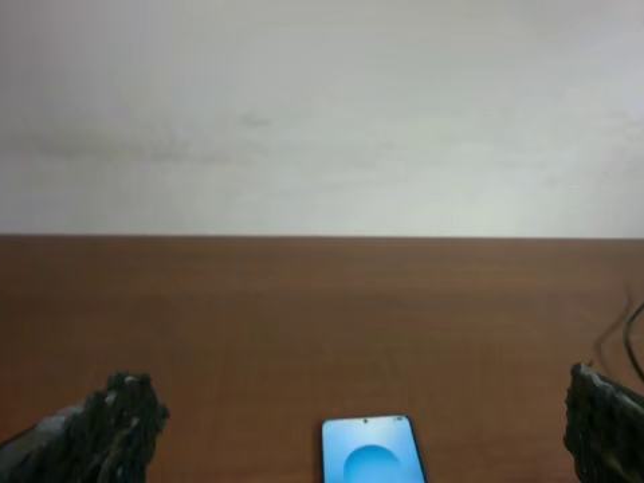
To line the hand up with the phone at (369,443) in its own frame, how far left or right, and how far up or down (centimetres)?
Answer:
right 0.3, down 22.1
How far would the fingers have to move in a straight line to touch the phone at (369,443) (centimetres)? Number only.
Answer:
27.7
